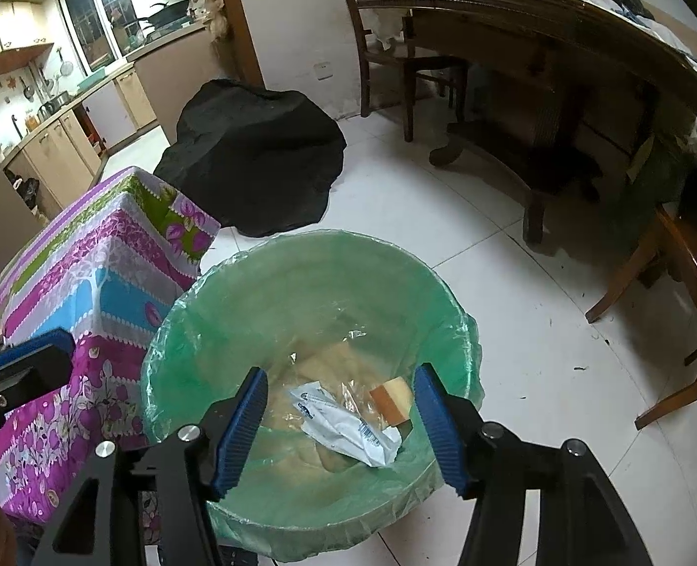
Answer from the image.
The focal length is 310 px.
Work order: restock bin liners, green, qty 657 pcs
Input: Which is nearer to us in this shot, the floral purple cloth @ (x=107, y=280) or the white tiled floor @ (x=512, y=280)?
Output: the floral purple cloth
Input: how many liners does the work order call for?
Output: It calls for 657 pcs.
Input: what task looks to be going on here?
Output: Probably putting trash in a bin
Input: Can you measure the bin @ (x=310, y=290) to the floral purple cloth @ (x=107, y=280)? Give it in cm.
Output: around 24.3 centimeters
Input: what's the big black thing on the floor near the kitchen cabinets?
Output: It's something bulky that's black or covered in black fabric, but I can't tell what's underneath.
Input: Of the spot at pixel (x=502, y=312) and the orange-and-cream block @ (x=391, y=398), is the latter farther from the camera?
Output: no
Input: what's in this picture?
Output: A gripper is over a bin lined with a green plastic bag with a bit of trash in it, on a white tiled floor with a patterned cloth, wooden furniture and a kitchen area around it.
